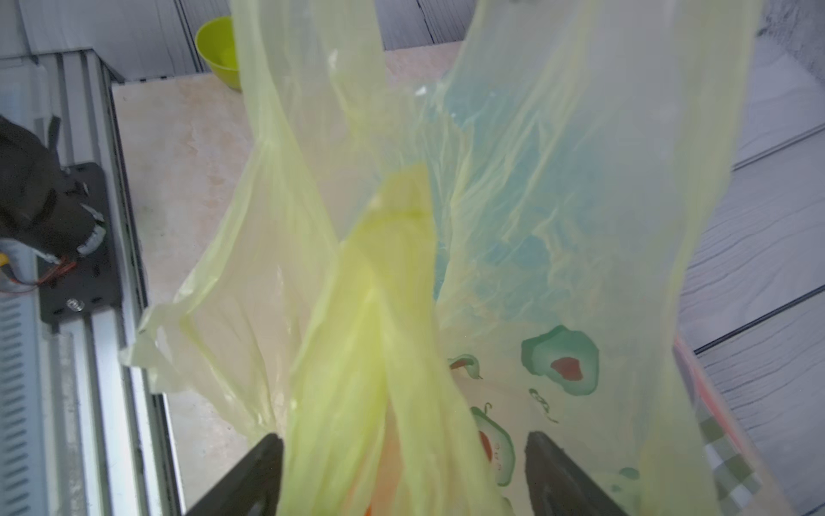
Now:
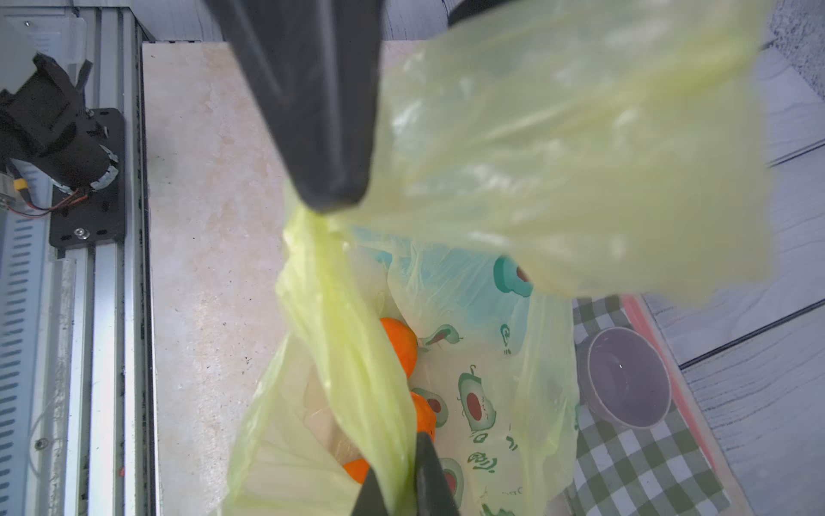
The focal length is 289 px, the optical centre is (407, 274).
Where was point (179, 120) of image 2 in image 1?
[162, 165]
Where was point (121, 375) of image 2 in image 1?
[138, 450]
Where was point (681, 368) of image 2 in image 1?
[697, 353]
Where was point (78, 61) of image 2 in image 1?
[45, 114]
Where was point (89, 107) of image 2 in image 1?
[64, 164]
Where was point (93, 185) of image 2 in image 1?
[80, 249]
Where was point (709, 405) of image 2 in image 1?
[728, 387]
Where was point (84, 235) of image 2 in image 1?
[78, 306]
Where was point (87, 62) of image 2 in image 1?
[54, 117]
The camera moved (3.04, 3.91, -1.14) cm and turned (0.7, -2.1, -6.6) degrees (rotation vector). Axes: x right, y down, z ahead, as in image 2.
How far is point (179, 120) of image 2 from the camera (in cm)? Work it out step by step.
Same point in image 1: (162, 165)
Lens distortion: small, but non-square pixels can throw off triangulation
Depth ~ 43.8 cm
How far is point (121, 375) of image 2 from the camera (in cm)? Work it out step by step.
Same point in image 1: (138, 450)
Lens distortion: small, but non-square pixels can throw off triangulation
Depth ~ 32.7 cm
